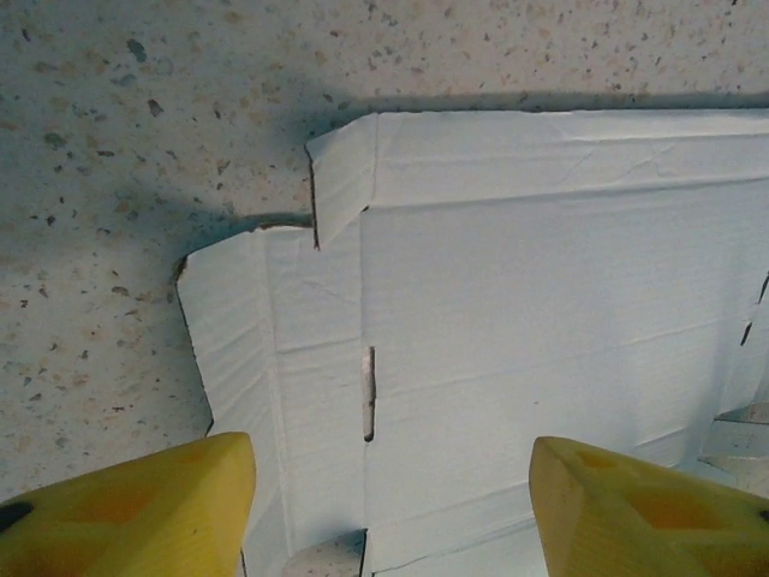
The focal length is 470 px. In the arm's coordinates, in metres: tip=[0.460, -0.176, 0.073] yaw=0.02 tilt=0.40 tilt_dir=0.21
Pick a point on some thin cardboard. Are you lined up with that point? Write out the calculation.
Thin cardboard: pixel (546, 273)
Going straight down, the gripper lands at: (318, 330)
Gap right in the image ~ 0.083 m
Gap up in the image ~ 0.006 m
Image right, in the arm's axes = (cos(yaw), sin(yaw)) = (cos(0.02), sin(0.02)) = (1.000, 0.020)
Image up, in the arm's axes = (-sin(yaw), cos(yaw)) = (-0.020, 1.000)
Move = gap right * image right + gap up * image up = 0.083 * (1.000, 0.020) + 0.006 * (-0.020, 1.000) = (0.083, 0.008) m
New position = tip + move = (0.460, -0.176) + (0.083, 0.008) = (0.543, -0.168) m
Length of the move = sqrt(0.083**2 + 0.008**2) = 0.083 m
Lined up (within 0.02 m)? 0.083 >= 0.02, so no
